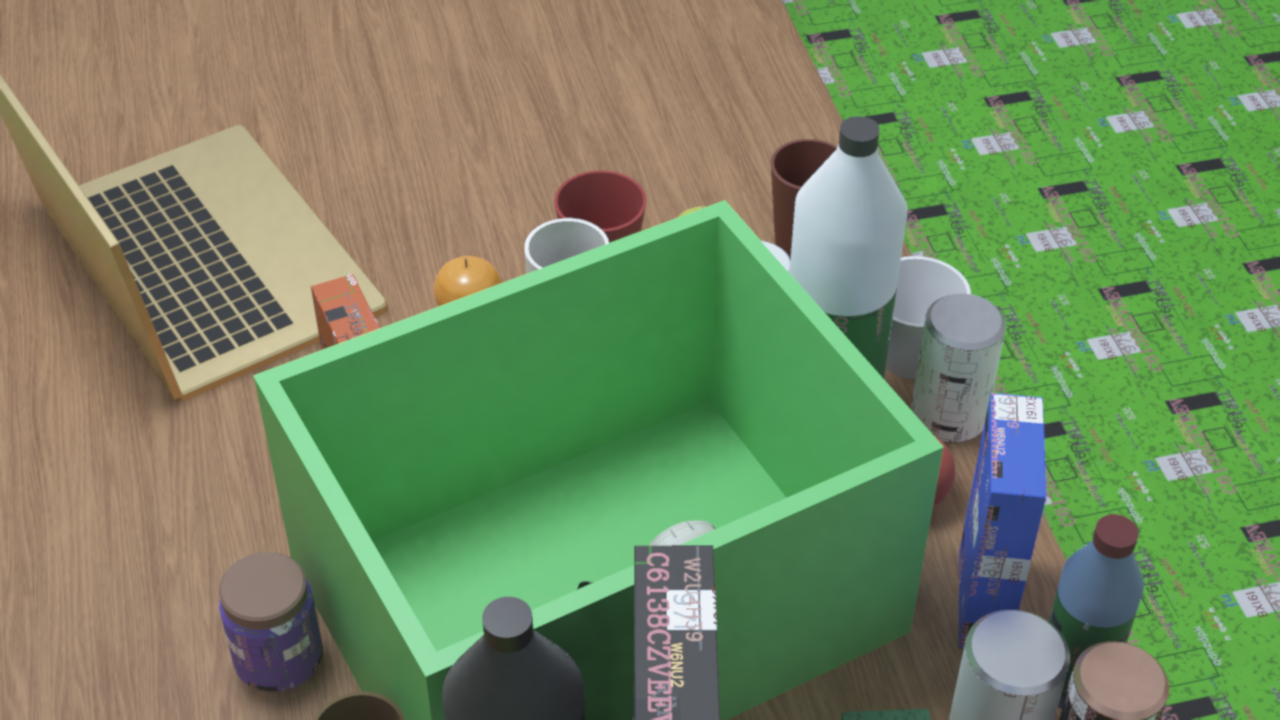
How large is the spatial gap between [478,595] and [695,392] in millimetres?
270

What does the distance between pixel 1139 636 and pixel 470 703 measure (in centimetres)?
138.0

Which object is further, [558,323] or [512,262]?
[512,262]

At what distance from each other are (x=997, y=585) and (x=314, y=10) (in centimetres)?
104.8

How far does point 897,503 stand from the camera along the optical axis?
4.481 feet

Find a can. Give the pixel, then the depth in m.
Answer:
(1011, 669), 1.349 m

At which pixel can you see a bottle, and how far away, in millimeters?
(1099,590), 1357 millimeters

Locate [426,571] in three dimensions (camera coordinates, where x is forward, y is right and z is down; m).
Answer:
(1.541, -0.172, 0.170)

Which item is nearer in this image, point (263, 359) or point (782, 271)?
point (782, 271)

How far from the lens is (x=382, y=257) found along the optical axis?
1.803 metres

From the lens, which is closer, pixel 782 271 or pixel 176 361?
pixel 782 271

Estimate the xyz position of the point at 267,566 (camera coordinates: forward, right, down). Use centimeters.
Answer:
(142.9, -27.8, 15.4)

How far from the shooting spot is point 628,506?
62.56 inches

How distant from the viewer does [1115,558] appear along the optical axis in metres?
1.341

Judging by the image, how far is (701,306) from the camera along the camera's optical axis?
1579 millimetres

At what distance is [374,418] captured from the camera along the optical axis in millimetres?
1467

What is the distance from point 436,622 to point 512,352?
221 millimetres

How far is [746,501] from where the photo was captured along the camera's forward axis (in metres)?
1.593

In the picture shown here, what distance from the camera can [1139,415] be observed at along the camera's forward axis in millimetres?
2585
